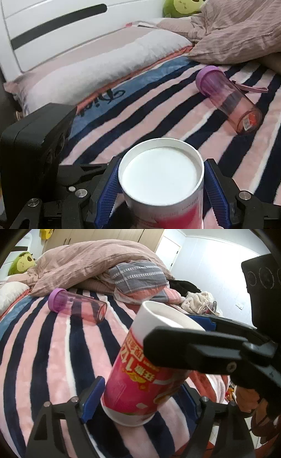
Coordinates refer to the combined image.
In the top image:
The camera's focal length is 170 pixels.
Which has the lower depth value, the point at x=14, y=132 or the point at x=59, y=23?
The point at x=14, y=132

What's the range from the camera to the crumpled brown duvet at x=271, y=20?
319 mm

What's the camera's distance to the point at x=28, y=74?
506 mm

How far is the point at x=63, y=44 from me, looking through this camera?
723 mm

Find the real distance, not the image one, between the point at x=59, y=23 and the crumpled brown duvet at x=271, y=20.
858 mm

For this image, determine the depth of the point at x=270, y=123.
252 mm

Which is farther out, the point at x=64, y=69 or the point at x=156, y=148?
The point at x=64, y=69

